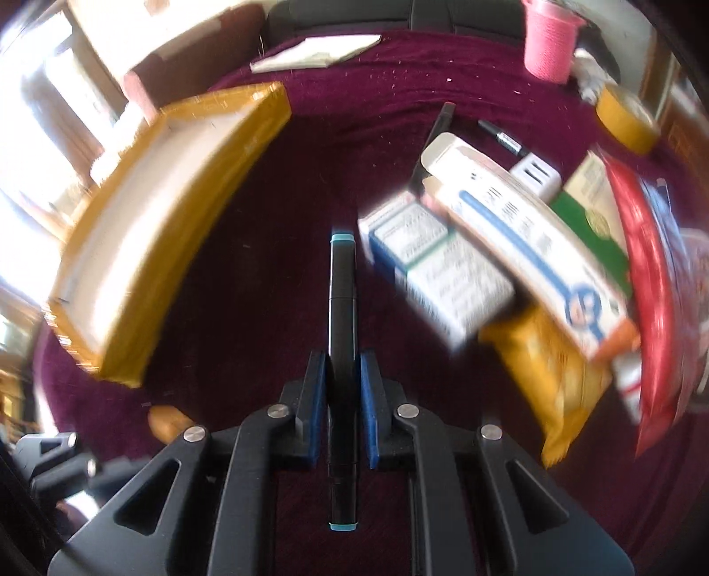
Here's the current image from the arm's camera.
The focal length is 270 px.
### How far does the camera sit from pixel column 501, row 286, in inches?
about 3.9 inches

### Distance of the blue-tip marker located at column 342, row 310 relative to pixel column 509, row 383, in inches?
about 3.6 inches

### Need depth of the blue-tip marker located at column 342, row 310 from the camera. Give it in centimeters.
about 11.9 centimeters

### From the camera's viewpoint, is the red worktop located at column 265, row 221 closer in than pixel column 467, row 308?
no

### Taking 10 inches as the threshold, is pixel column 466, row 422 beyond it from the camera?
no

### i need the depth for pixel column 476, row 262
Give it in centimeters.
about 10.4 centimeters

